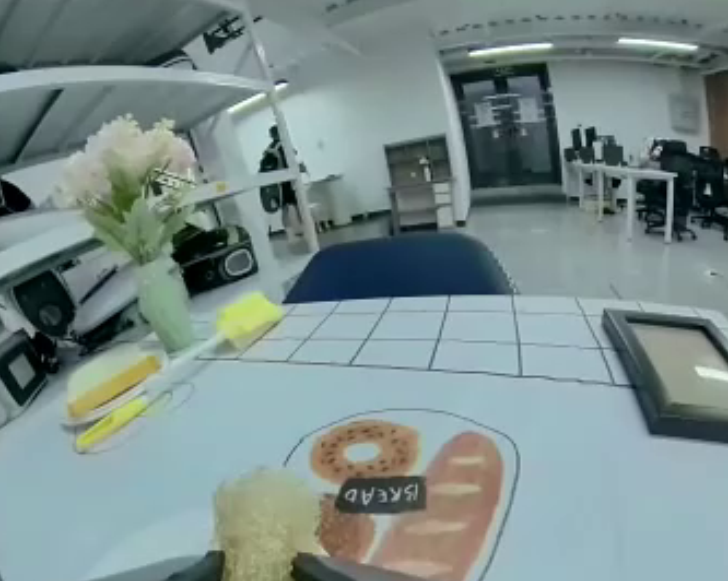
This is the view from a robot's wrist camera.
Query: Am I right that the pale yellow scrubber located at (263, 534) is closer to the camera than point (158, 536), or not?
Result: Yes.
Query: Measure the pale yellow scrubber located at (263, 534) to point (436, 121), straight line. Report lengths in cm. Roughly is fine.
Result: 510 cm.
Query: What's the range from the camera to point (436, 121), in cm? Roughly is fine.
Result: 453 cm.
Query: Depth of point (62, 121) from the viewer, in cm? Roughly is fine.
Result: 81 cm.
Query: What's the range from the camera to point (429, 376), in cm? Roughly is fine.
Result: 26 cm.
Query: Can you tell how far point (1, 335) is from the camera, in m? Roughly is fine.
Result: 0.56 m.
